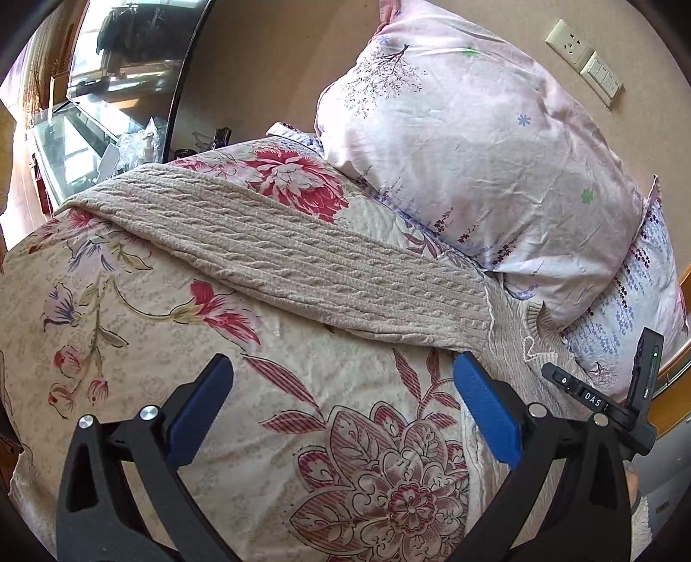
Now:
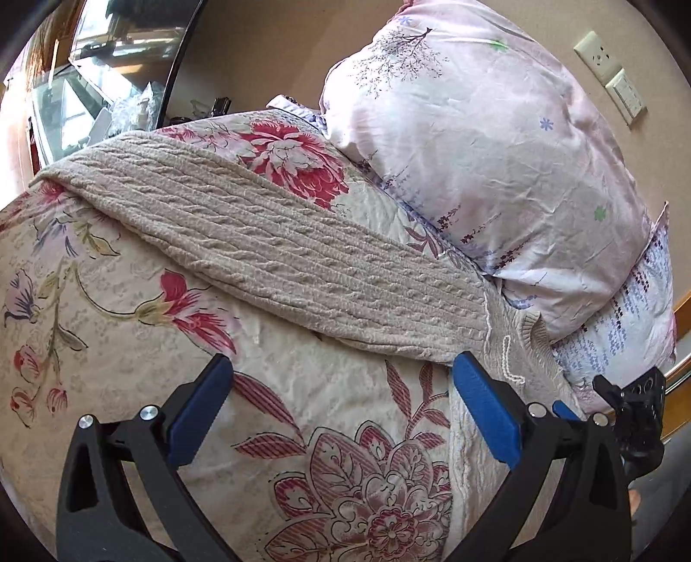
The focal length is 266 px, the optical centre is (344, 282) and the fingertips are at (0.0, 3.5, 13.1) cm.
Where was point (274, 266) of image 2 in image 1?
[288, 272]
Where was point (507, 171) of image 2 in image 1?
[490, 170]
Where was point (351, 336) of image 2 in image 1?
[359, 327]
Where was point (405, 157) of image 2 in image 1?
[396, 169]
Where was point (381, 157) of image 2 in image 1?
[376, 171]
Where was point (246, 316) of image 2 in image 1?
[267, 314]
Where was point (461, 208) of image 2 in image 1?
[453, 210]
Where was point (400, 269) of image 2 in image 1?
[401, 270]
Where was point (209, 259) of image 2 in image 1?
[232, 268]
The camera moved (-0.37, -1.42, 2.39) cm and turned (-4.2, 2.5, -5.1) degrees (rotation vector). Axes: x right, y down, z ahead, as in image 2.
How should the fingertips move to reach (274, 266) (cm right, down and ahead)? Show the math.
In image 1: (288, 272)
Lens distortion: small
Corrected for the turn = (288, 272) rotated by (4.2, -2.5, 5.1) degrees = (277, 247)
Parallax in y = 247 - 266 = -19 px
Pixels from centre = 247 - 282 = -35 px
Depth = (focal length × move down - pixels from centre × move ahead) / parallax = (266 × (-1.42) - (-35) × 2.39) / (-19) = (-377.72 - (-83.65)) / (-19) = -294.07 / (-19) = 15.5 cm
Right of the camera = (x - centre x) × depth / focal length = (274 - 344) × 15.5 / 266 = -4.1 cm
Down from the camera = (y - centre y) × depth / focal length = (266 - 282) × 15.5 / 266 = -0.9 cm
Offset = (right, down, depth) - fingertips = (-4.1, -0.9, 15.5) - (0.0, 3.5, 13.1) = (-4.1, -4.4, 2.4) cm
Between the fingers? no
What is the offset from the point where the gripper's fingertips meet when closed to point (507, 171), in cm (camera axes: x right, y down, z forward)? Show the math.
In image 1: (490, 170)
Lens distortion: too large to triangulate
Estimated depth ≈ 23.1 cm
Right of the camera ≈ 17.7 cm
Down from the camera ≈ -12.0 cm
Offset = (right, down, depth) - fingertips = (17.7, -12.0, 23.1) - (0.0, 3.5, 13.1) = (17.7, -15.5, 10.0) cm
Between the fingers? no
